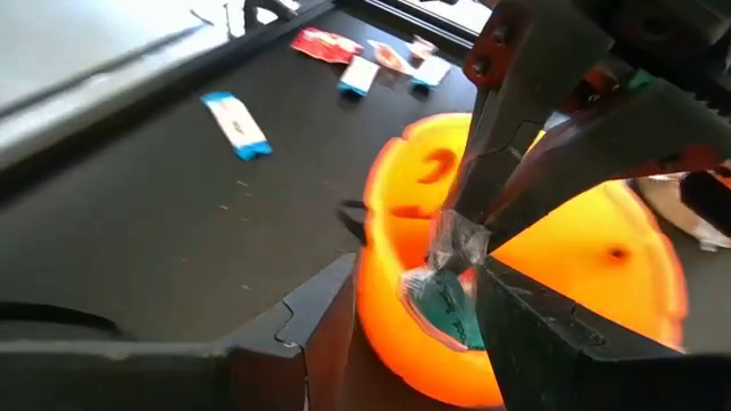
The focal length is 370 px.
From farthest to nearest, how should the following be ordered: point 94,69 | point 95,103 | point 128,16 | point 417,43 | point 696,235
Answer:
1. point 128,16
2. point 94,69
3. point 417,43
4. point 696,235
5. point 95,103

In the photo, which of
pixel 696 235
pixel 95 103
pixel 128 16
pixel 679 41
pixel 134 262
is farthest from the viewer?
pixel 128 16

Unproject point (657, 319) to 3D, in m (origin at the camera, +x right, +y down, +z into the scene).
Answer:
(0.151, 0.058, 0.192)

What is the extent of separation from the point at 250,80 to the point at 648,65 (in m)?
0.431

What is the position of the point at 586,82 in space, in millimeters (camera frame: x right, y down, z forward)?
(63, -37, 106)

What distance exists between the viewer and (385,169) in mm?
210

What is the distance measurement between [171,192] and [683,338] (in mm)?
488

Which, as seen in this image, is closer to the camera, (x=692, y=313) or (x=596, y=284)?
(x=596, y=284)

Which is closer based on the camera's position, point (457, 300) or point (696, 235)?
point (457, 300)

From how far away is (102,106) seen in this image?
1.159 ft

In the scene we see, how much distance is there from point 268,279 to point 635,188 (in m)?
0.461

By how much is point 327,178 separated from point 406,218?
110mm

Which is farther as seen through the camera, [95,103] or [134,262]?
[95,103]

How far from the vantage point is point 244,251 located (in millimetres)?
305

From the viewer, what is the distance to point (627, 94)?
0.097 meters

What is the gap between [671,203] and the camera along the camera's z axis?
0.435m

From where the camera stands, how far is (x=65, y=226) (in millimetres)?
288

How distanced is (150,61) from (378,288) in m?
2.018

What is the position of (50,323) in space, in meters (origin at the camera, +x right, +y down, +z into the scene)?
(-0.211, 0.076, 0.242)

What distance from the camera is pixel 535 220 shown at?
110 mm

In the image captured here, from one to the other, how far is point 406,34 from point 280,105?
0.282 metres

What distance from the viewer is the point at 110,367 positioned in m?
0.035

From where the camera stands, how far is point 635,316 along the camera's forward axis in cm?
20.5
